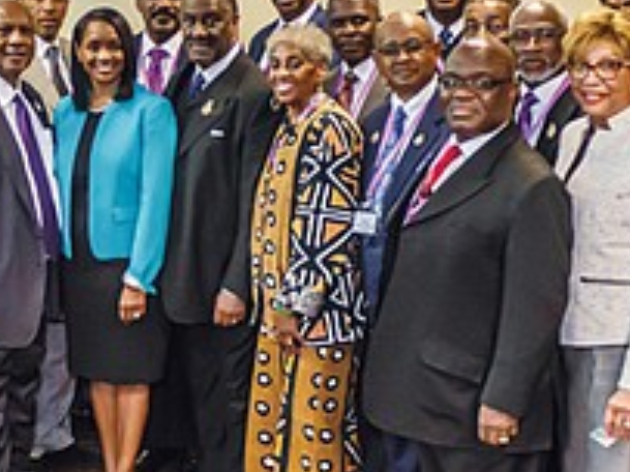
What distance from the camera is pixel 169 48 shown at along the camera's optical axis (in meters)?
6.28

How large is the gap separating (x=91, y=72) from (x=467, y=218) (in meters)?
1.61

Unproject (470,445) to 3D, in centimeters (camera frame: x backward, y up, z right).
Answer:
(-424, -53, 39)

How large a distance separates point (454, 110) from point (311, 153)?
678mm

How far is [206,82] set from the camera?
5.54 meters

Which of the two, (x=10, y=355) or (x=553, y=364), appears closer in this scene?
(x=553, y=364)

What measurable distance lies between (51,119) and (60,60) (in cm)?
118

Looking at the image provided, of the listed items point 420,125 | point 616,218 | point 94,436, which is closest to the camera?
point 616,218

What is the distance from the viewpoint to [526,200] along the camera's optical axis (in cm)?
405

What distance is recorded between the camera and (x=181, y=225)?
17.3 feet

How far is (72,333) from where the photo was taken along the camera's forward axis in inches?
214

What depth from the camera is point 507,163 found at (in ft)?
13.5

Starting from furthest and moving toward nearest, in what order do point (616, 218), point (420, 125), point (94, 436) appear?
1. point (94, 436)
2. point (420, 125)
3. point (616, 218)

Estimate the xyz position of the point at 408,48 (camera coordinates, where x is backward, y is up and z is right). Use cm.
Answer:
(-474, 52, 25)

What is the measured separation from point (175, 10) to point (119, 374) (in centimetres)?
155

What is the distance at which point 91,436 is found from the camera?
6.59m

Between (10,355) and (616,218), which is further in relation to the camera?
(10,355)

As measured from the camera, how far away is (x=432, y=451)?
4.36 meters

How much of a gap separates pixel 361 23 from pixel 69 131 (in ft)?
3.60

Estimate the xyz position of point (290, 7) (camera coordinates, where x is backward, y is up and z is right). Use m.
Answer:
(-6.40, 0.87, -0.10)

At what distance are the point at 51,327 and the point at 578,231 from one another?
2.59 m

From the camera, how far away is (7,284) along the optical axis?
5.17m
